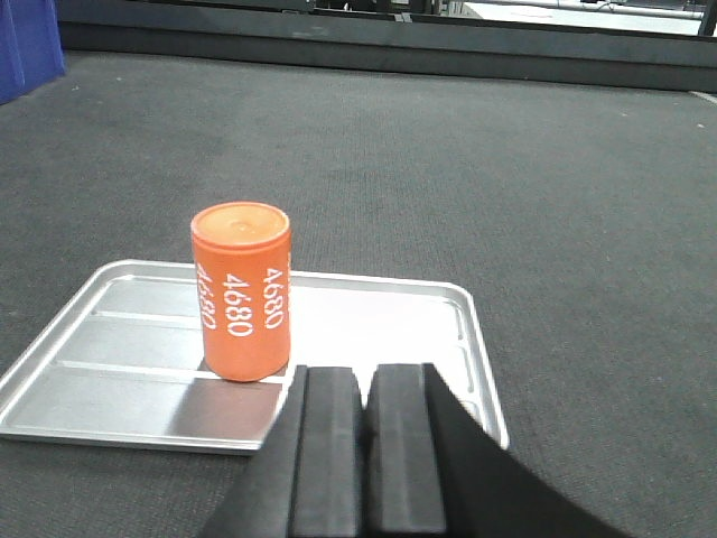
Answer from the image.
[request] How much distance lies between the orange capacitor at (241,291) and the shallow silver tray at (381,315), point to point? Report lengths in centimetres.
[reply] 11 cm
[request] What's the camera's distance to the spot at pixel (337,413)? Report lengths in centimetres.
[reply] 9 cm
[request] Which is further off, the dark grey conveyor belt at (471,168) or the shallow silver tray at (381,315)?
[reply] the dark grey conveyor belt
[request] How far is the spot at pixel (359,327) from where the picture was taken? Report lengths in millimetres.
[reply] 327 mm
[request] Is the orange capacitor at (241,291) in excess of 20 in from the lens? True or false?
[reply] false
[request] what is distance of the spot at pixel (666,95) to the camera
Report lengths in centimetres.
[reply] 91 cm
